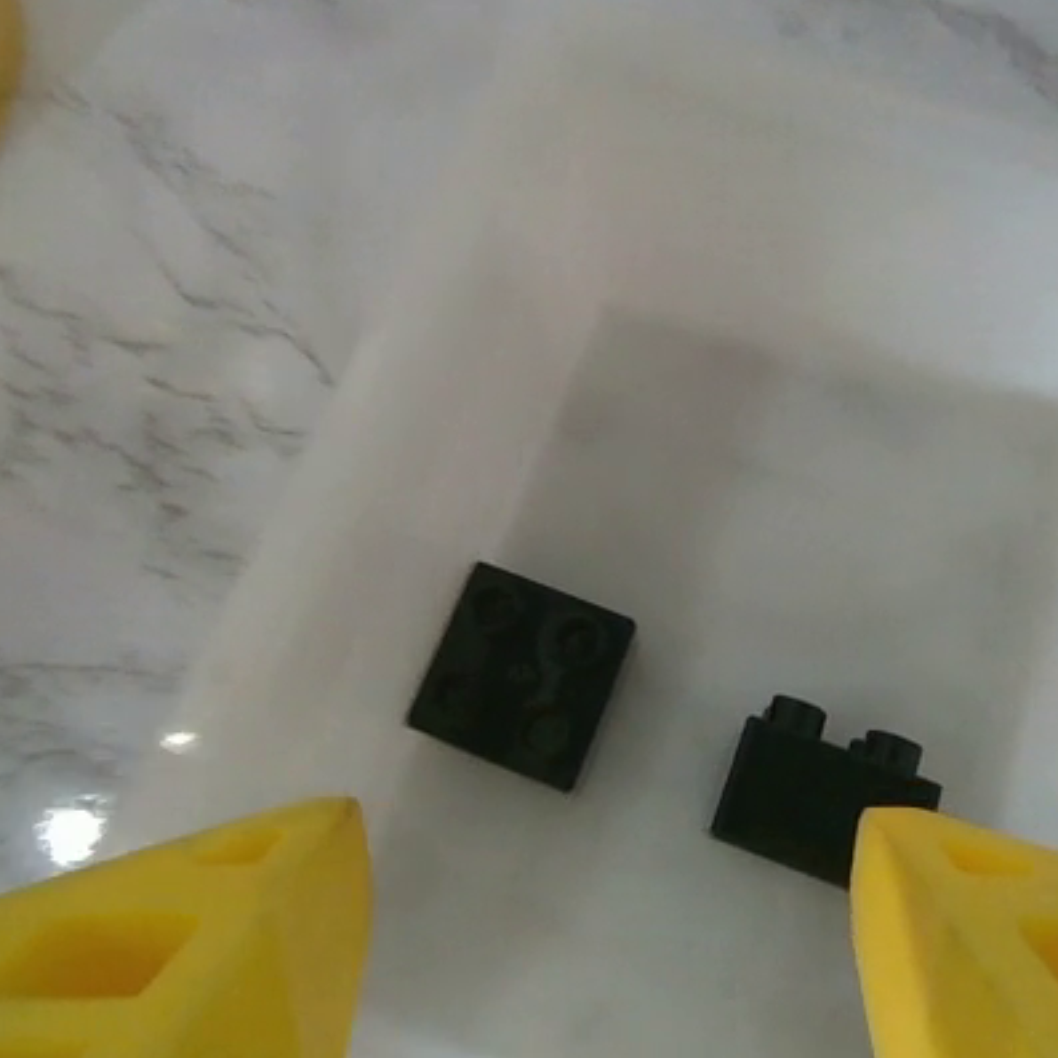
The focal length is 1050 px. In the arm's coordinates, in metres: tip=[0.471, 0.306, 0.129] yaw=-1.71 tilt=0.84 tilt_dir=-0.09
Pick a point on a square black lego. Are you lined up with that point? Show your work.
Square black lego: pixel (515, 691)
Spot straight below the gripper: (649, 885)
Gap right in the image ≈ -0.023 m
Gap up in the image ≈ 0.031 m
Image right, in the arm's axes = (cos(yaw), sin(yaw)) = (cos(-1.71), sin(-1.71)) = (-0.139, -0.990)
Image up, in the arm's axes = (-sin(yaw), cos(yaw)) = (0.990, -0.139)
Move = gap right × image right + gap up × image up = -0.023 × (-0.139, -0.990) + 0.031 × (0.990, -0.139) = (0.034, 0.018) m
Goal = tip + move = (0.471, 0.306) + (0.034, 0.018) = (0.505, 0.324) m
Length of the move = √(0.034² + 0.018²) = 0.038 m
Lined up (within 0.02 m)? 0.038 ≥ 0.02, so no
